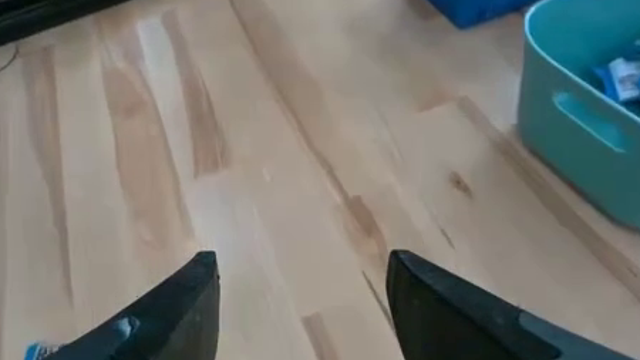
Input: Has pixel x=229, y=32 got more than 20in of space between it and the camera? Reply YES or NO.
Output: NO
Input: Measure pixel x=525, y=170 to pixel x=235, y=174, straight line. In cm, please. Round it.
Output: about 19cm
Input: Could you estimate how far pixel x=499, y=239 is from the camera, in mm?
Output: about 283mm
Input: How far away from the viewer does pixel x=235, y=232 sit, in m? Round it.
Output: about 0.30m
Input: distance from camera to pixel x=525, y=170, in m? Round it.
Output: about 0.31m
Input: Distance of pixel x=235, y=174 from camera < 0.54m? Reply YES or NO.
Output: YES
